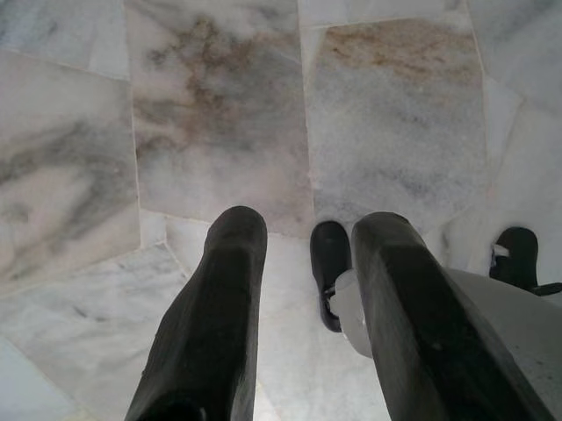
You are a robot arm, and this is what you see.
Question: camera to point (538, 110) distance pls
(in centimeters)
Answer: 62.1cm.

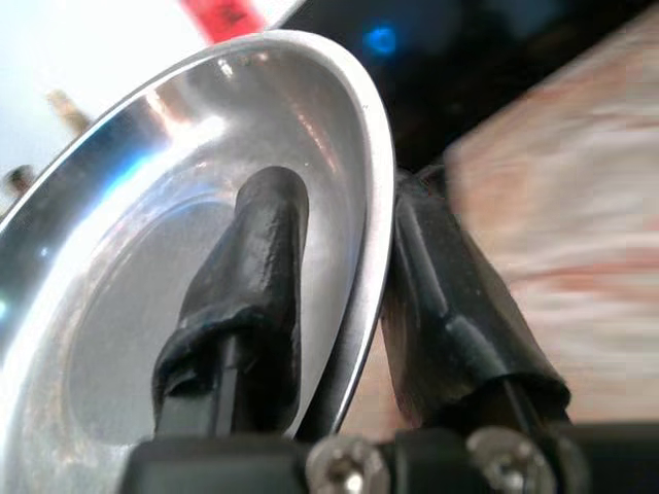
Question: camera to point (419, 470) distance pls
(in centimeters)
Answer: 5.4cm.

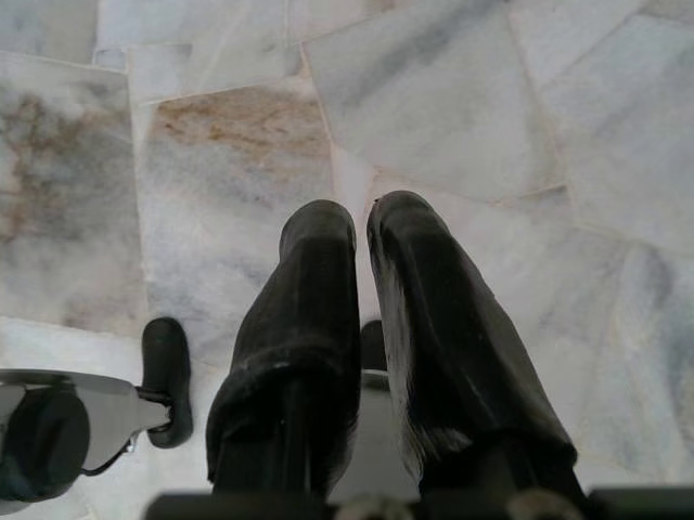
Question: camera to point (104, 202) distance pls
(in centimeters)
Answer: 70.1cm.

